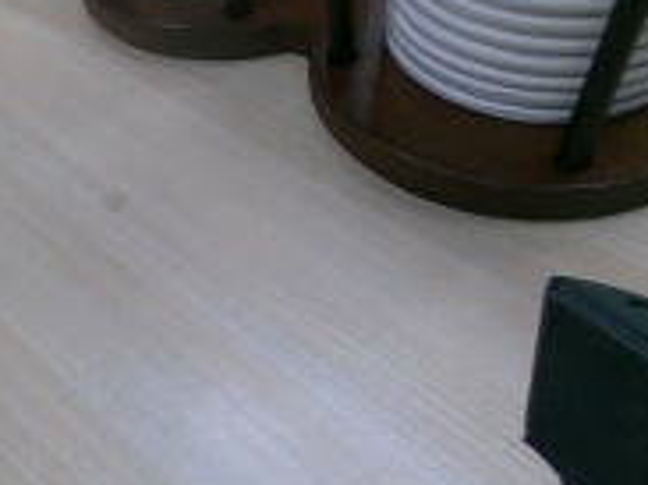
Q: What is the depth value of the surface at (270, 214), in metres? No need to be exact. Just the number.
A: 0.19
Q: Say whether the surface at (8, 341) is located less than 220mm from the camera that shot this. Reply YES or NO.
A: YES
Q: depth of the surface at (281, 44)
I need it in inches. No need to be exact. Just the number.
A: 9
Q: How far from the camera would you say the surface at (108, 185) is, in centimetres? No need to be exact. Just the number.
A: 20
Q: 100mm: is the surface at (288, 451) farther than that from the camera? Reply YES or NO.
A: YES
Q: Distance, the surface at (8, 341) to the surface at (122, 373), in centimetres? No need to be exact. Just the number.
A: 3
